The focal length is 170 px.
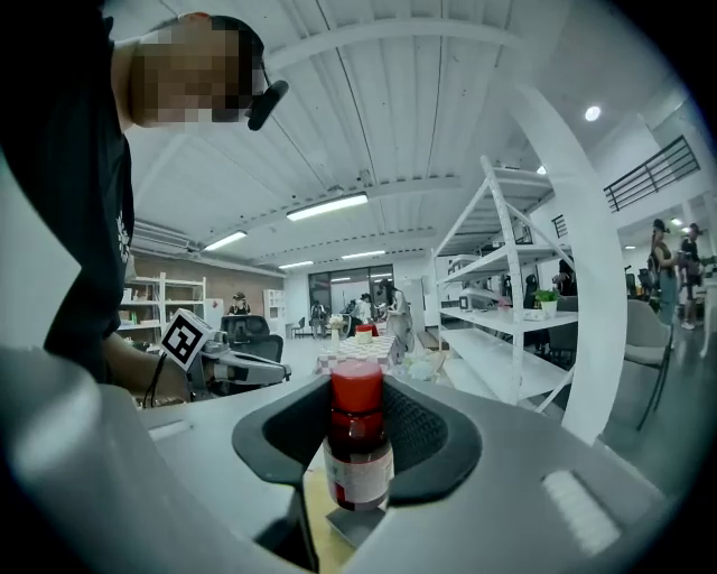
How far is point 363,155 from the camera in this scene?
1.67m

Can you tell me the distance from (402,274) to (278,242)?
3.66 m

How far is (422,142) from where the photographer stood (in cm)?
146.4

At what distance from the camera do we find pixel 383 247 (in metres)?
4.55

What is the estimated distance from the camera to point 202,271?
11.262 feet

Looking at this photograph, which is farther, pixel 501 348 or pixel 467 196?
pixel 467 196

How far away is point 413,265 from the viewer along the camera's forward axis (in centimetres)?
509.8

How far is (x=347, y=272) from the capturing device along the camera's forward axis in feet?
15.96

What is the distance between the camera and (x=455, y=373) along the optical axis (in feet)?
6.38

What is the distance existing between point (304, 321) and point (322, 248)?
217.9 cm

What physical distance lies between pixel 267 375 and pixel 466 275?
1.89 metres

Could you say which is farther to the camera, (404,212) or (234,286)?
(234,286)

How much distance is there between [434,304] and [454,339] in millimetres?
3168

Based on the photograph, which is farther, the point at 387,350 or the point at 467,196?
the point at 467,196

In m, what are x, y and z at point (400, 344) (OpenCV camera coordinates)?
(0.567, 0.751, 2.196)

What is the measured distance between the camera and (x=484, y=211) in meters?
1.09

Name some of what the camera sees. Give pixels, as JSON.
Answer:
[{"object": "bottle", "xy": [359, 448]}]

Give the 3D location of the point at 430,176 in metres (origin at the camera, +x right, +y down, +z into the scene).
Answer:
(1.022, -1.601, 2.036)
